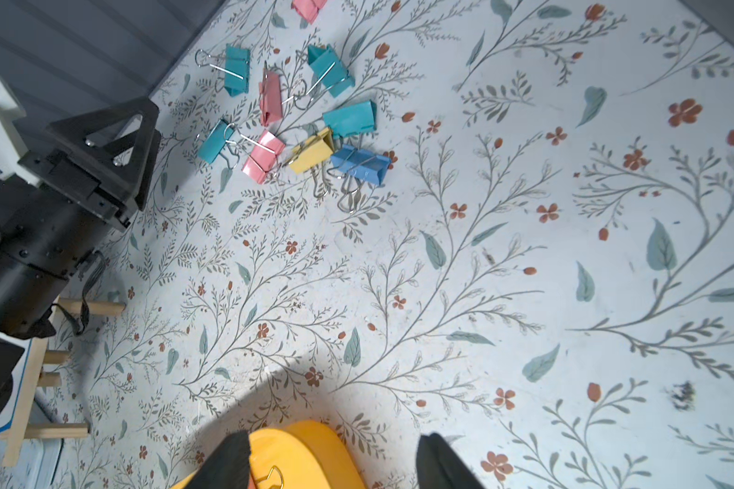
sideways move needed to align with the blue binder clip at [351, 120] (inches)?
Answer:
0.5 to the right
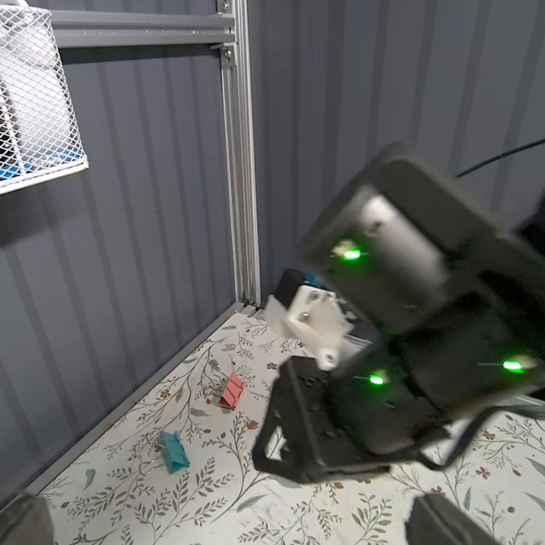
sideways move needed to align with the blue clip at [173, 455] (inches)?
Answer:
2.5 to the left
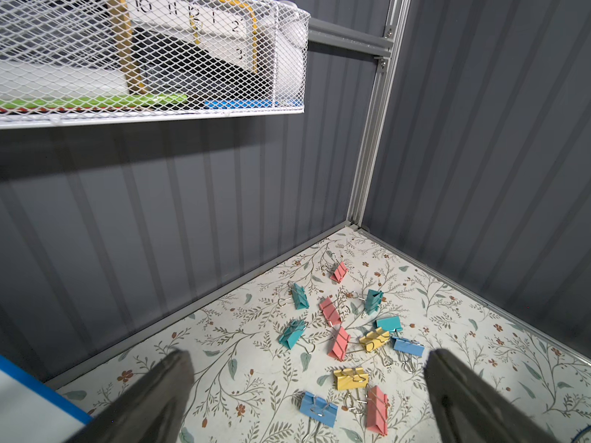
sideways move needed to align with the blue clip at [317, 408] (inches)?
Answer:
0.6 to the right
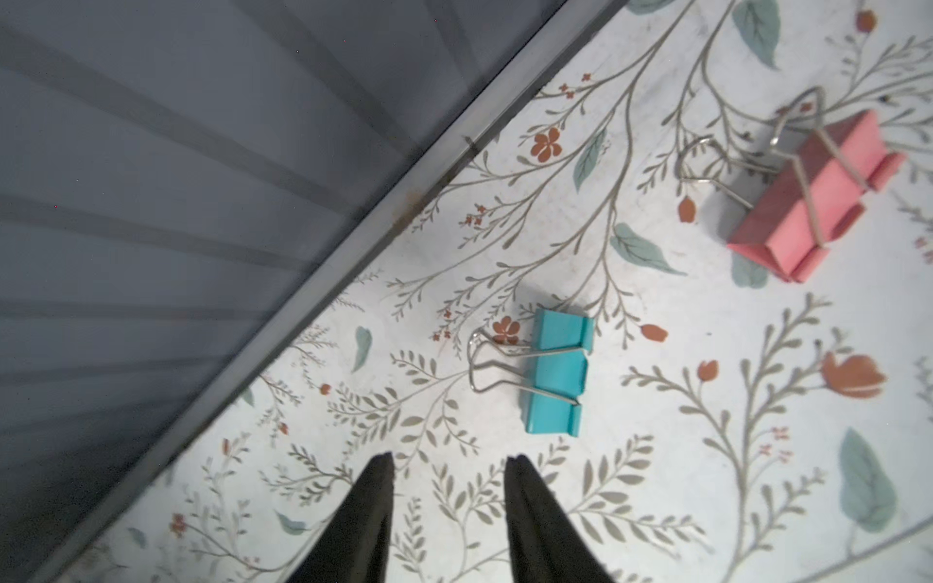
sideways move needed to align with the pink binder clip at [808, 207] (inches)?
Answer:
4.7 to the right
